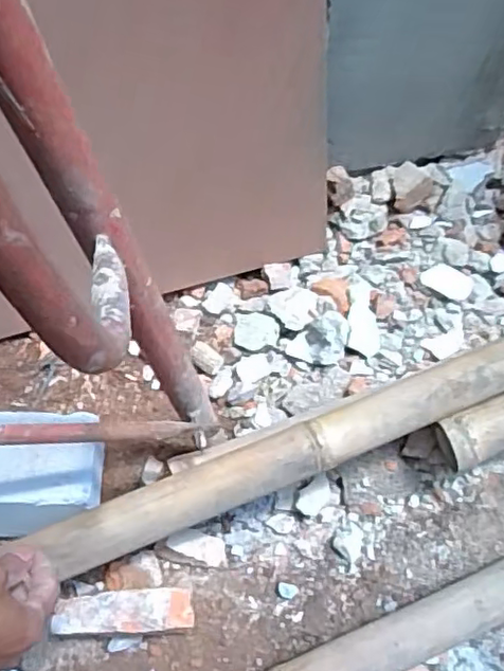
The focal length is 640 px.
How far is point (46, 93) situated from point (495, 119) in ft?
2.625

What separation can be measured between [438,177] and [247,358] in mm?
412

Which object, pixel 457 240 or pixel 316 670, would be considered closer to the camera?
pixel 316 670

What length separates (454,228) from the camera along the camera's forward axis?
1038mm

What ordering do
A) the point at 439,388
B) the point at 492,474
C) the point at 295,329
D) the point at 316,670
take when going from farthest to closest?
the point at 295,329 > the point at 492,474 > the point at 439,388 > the point at 316,670

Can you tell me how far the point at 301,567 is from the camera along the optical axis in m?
0.838

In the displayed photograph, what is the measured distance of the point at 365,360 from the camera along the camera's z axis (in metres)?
0.961

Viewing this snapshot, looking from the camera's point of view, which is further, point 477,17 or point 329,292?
point 329,292

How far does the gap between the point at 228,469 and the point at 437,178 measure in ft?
1.926

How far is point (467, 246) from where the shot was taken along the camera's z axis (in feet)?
3.364

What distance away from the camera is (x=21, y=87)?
1.194ft

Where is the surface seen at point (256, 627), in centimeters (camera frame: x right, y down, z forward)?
(0.6, 36.7, 78.6)

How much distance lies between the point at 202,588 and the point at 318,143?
0.652m

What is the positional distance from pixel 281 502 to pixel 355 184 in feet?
1.701

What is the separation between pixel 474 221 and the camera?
3.423 feet

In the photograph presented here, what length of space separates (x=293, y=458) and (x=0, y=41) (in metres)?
0.532

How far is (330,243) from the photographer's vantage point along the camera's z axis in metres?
1.037

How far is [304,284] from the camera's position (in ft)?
3.341

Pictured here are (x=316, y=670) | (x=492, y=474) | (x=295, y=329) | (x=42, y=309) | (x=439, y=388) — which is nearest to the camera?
(x=42, y=309)

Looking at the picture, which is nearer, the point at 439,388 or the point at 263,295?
the point at 439,388

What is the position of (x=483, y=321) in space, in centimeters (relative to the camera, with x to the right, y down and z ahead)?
(34.5, -1.9, 97.9)

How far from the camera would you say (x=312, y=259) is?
3.378 feet

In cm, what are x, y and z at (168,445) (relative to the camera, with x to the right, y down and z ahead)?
(-12.1, 16.1, 91.9)
